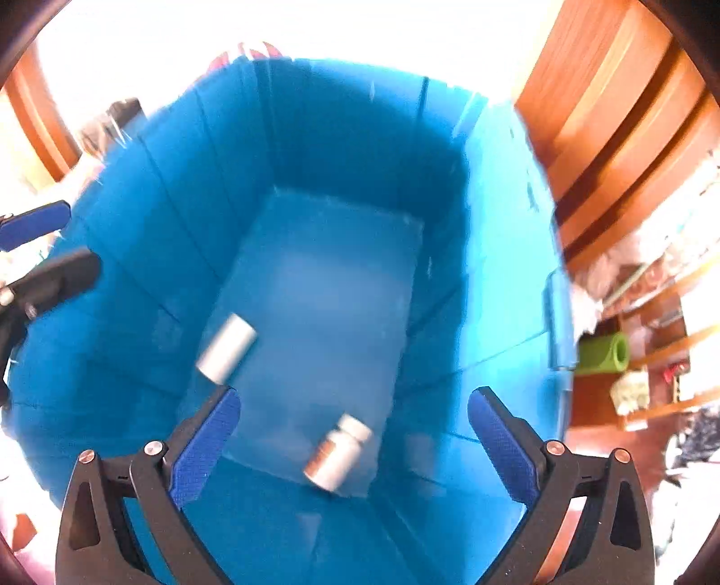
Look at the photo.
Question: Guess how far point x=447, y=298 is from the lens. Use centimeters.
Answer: 30.5 cm, roughly.

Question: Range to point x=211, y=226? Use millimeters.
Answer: Roughly 344 mm.

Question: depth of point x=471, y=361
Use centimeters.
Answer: I'd estimate 21.7 cm.

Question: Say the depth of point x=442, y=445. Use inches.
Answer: The depth is 8.3 in.

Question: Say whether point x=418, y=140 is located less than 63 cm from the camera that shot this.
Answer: yep

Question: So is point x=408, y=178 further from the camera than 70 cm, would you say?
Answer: nope

